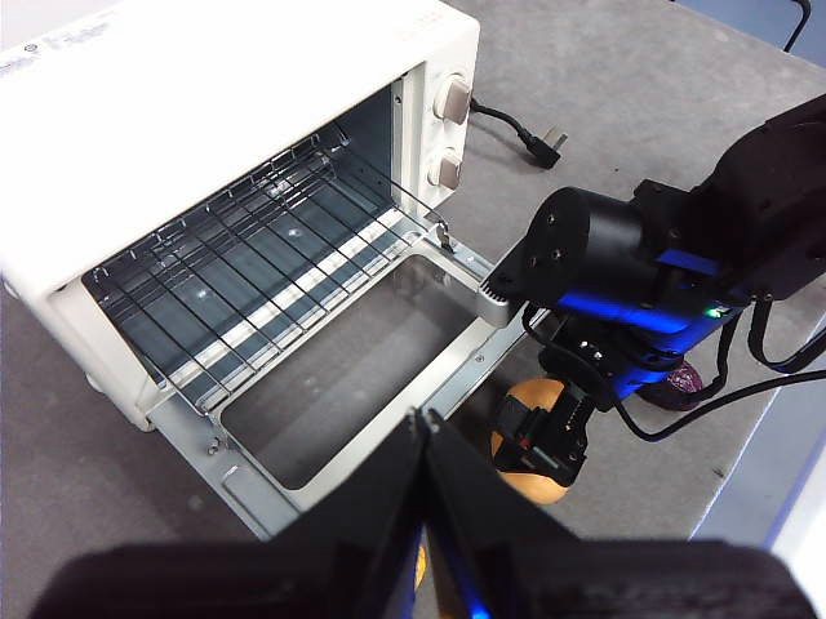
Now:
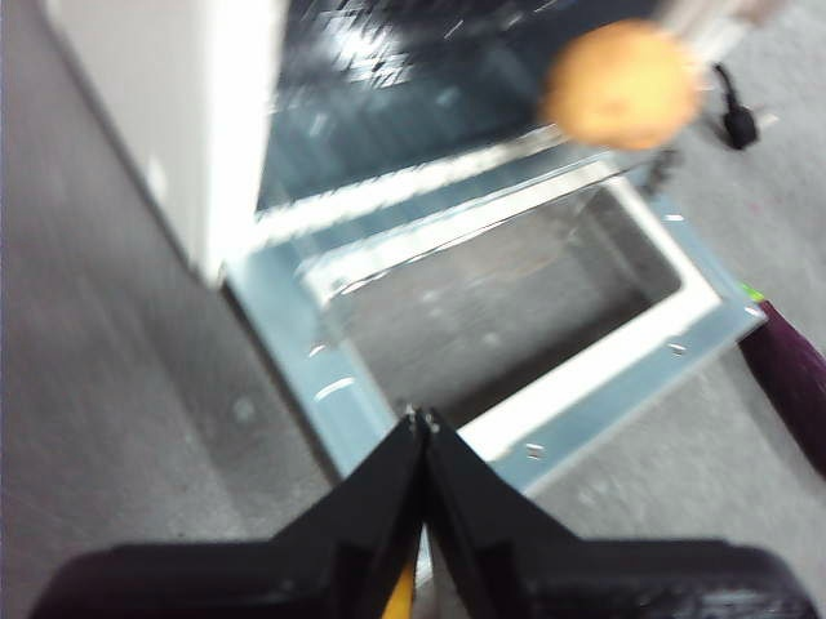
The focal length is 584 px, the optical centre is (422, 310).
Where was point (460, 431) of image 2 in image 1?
[323, 469]
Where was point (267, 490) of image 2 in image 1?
hidden
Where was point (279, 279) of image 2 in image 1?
[184, 413]
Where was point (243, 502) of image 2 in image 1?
hidden
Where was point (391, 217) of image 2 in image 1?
[258, 340]
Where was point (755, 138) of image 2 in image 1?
[558, 155]
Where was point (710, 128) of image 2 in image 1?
[524, 160]
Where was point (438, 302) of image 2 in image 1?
[317, 381]
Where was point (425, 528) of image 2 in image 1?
on the gripper
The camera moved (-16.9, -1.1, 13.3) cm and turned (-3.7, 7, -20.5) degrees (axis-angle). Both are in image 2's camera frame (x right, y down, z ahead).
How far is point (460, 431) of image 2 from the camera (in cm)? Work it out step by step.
In image 1: (323, 469)
Lens distortion: small
Corrected for the turn = (323, 469) rotated by (3.7, -7, 20.5) degrees = (207, 376)
Parallax in x = 207 - 460 = -253 px
Pixels from centre = 207 - 422 = -215 px
Depth = (focal length · move right - pixels from centre · move ahead) / parallax = (584 · (-16.9) - (-215) · 13.3) / (-253) = (-9869.6 - (-2859.5)) / (-253) = -7010.1 / (-253) = 27.7 cm
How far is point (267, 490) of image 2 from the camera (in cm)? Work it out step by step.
In image 1: hidden, so can't triangulate
Depth by eye ≈ 27.0 cm
